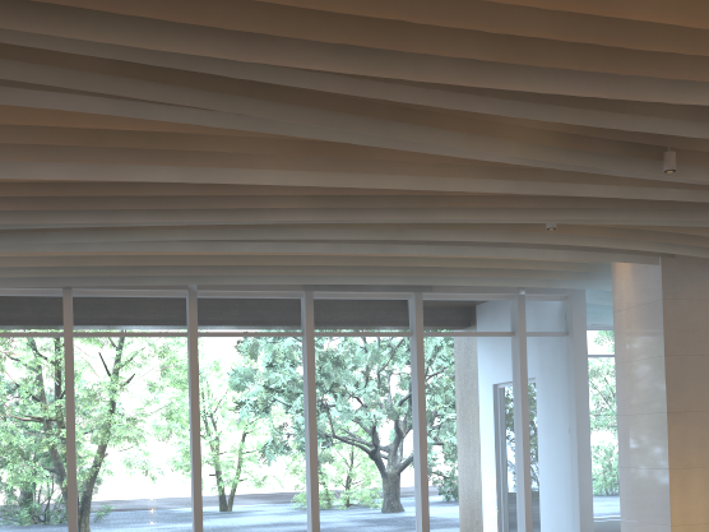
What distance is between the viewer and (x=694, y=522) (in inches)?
470

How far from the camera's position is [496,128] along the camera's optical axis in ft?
24.2

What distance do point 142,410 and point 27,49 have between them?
8.02 m

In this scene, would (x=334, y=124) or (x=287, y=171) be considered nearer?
(x=334, y=124)

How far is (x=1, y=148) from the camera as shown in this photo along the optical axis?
311 inches

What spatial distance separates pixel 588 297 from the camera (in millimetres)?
15635

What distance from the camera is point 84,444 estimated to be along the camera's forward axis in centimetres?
1326

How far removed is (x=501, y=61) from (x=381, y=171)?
2.49 metres

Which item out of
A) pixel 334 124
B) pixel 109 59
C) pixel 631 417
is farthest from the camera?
pixel 631 417

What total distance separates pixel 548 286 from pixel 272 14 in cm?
894

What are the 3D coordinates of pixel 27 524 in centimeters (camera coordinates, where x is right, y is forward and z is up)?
(-369, 1298, -293)

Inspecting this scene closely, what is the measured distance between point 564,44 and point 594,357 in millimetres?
13575

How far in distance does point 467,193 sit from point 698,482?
16.0 feet

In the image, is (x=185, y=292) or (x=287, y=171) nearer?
(x=287, y=171)

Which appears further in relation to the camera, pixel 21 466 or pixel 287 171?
pixel 21 466

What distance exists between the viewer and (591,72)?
20.5 feet

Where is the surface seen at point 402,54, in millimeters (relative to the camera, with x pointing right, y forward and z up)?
(253, 5961, 1071)

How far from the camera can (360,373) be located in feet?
46.3

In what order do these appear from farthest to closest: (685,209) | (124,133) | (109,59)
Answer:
(685,209) → (124,133) → (109,59)

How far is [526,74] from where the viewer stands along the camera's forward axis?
6.16 meters

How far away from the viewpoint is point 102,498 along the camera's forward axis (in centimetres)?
1321

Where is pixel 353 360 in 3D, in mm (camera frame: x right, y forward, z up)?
(-9, 14115, -1173)

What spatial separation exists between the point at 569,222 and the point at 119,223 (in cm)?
380
